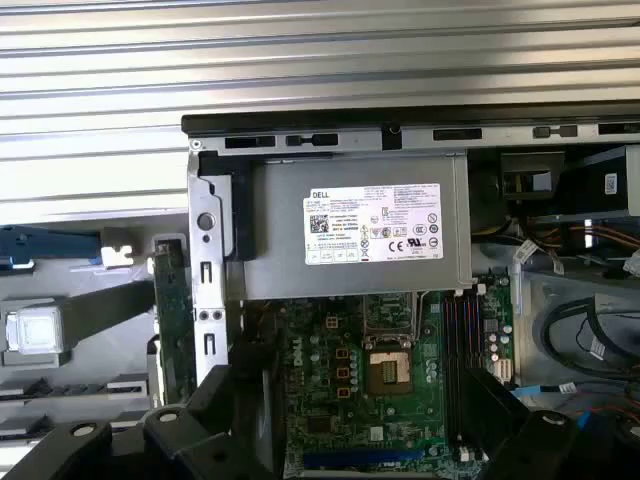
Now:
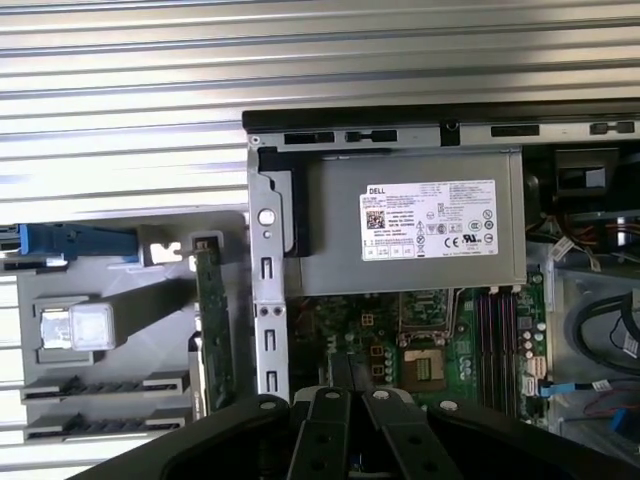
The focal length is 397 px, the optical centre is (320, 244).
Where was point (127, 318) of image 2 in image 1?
[80, 321]
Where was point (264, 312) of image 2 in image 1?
[204, 316]
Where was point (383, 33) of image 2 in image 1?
[350, 35]
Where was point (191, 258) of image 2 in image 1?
[149, 261]
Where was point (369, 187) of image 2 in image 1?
[312, 191]
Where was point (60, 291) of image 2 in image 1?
[26, 293]
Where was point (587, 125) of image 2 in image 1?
[530, 129]
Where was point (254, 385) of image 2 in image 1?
hidden
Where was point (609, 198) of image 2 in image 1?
[568, 201]
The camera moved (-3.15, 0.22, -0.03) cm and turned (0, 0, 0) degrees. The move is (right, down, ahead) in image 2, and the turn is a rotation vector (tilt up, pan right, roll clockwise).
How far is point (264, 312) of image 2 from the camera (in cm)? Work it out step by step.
Match in image 1: (204, 316)
Lens distortion: small
Corrected for the turn = (204, 316) rotated by (0, 0, 0) degrees = (204, 316)
Shift in x = 204 - 264 = -60 px
Pixels from centre = 204 - 320 = -116 px
Depth = (focal length * move right - pixels from centre * move ahead) / shift = (397 * (-3.15) - (-116) * (-0.03)) / (-60) = (-1250.55 - 3.48) / (-60) = -1254.03 / (-60) = 20.9 cm
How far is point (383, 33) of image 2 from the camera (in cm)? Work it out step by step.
Match in image 1: (350, 35)
Lens distortion: small
Corrected for the turn = (350, 35) rotated by (0, 0, 0) degrees = (350, 35)
Shift in x = 350 - 383 = -33 px
Pixels from centre = 350 - 320 = 30 px
Depth = (focal length * move right - pixels from centre * move ahead) / shift = (397 * (-3.15) - 30 * (-0.03)) / (-33) = (-1250.55 - (-0.9)) / (-33) = -1249.65 / (-33) = 37.9 cm
